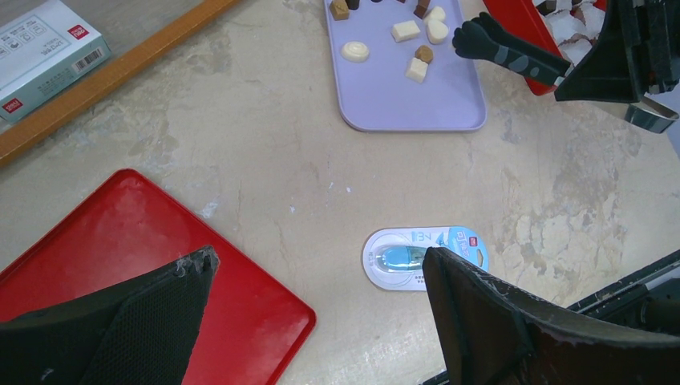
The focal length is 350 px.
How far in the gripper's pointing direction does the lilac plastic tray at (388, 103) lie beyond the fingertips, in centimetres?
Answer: 31.5 cm.
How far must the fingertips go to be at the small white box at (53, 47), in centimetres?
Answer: 34.1 cm.
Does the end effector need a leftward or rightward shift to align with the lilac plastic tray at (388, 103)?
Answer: Right.
